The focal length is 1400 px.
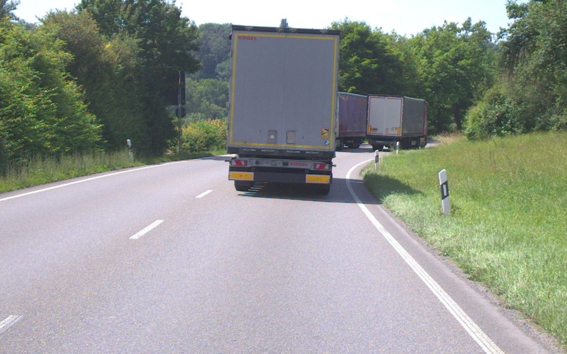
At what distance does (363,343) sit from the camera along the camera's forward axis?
1030cm

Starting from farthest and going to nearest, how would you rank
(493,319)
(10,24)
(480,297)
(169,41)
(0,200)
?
(169,41) → (10,24) → (0,200) → (480,297) → (493,319)

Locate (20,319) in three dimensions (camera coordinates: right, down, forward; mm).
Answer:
(-2088, 1122, 11200)

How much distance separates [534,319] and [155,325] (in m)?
3.14

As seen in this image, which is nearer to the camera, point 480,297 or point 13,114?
point 480,297

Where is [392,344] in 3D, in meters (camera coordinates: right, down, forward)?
(0.80, 1.22, 10.28)

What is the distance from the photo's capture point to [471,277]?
1531 cm

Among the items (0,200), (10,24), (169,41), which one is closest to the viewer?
(0,200)

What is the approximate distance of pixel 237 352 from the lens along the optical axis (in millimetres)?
9763

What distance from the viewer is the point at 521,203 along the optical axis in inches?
1091

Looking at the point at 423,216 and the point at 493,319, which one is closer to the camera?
the point at 493,319

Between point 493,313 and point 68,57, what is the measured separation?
39.3 metres

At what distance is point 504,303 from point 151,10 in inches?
2162

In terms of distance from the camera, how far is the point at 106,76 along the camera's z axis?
187 feet

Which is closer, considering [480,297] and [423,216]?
[480,297]

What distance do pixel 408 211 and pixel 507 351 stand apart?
17390 mm

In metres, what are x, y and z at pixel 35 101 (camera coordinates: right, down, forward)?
(-7.51, -2.29, 42.62)

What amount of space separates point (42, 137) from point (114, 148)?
32.4 feet

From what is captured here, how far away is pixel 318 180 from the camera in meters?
31.7

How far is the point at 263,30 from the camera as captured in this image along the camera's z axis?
31946 millimetres

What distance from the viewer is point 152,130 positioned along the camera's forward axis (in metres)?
62.4

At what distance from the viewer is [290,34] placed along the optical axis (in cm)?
3201

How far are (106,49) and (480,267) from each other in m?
42.8
